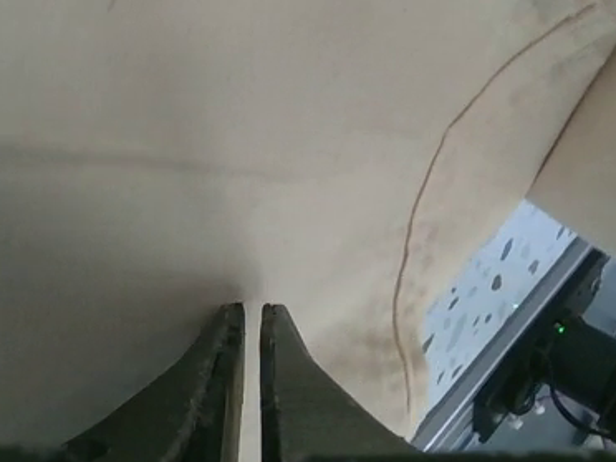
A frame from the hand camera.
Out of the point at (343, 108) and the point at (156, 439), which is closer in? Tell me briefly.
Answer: The point at (156, 439) is the nearer one.
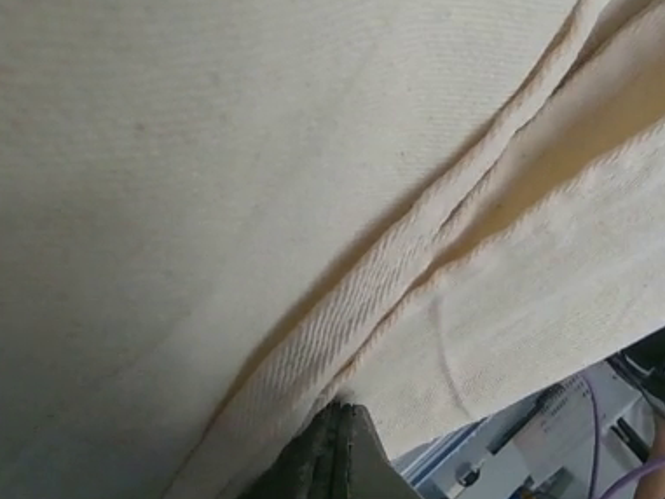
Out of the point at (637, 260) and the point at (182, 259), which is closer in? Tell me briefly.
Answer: The point at (182, 259) is the nearer one.
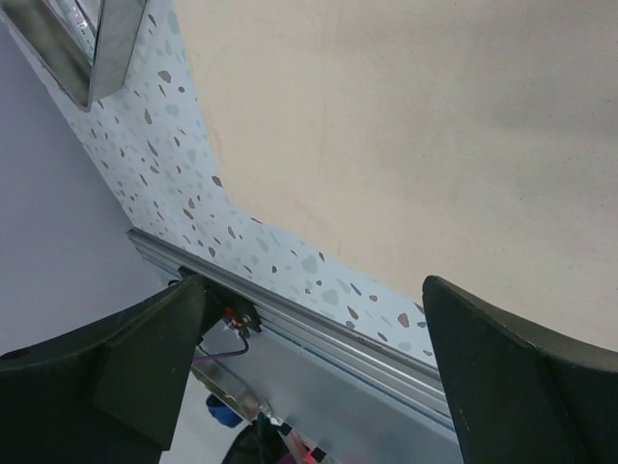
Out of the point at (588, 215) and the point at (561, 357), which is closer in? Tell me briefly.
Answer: The point at (561, 357) is the nearer one.
